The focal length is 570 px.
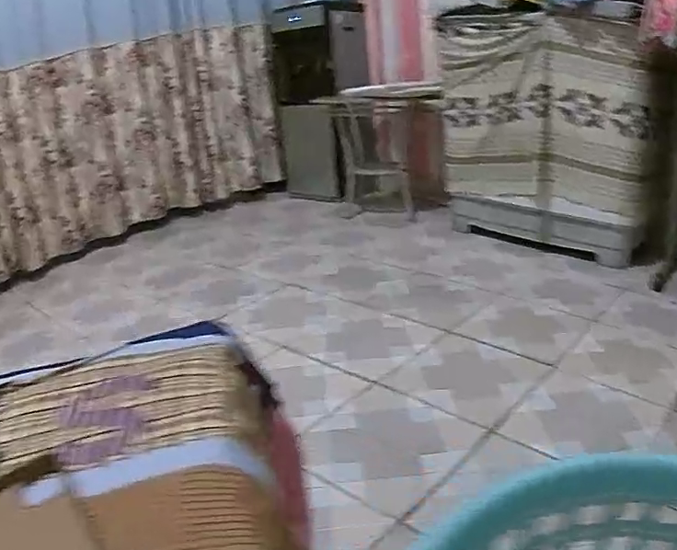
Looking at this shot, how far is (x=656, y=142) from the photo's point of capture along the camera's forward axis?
5.644 ft

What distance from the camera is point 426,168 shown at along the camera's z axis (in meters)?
2.639

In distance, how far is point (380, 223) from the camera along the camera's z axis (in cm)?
245.0

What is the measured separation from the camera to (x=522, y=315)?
1.527 meters

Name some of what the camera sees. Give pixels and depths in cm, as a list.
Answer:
- tiled floor (530, 358): 131.6 cm

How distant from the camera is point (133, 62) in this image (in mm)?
2479

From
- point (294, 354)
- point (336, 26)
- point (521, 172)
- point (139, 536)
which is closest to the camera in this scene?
point (139, 536)

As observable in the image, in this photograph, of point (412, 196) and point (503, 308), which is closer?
point (503, 308)

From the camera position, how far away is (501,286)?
1.729m

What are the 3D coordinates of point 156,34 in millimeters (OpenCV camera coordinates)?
(-865, -1221, 2517)

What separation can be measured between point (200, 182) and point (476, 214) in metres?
1.441

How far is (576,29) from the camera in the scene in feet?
5.380

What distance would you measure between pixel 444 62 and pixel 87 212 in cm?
169.6

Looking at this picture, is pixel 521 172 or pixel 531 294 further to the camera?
pixel 521 172

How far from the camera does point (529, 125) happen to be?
73.79 inches

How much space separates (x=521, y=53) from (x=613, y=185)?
0.546m

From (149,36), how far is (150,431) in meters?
2.637

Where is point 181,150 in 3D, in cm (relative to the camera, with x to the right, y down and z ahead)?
(-77.8, -65.5, 275.8)
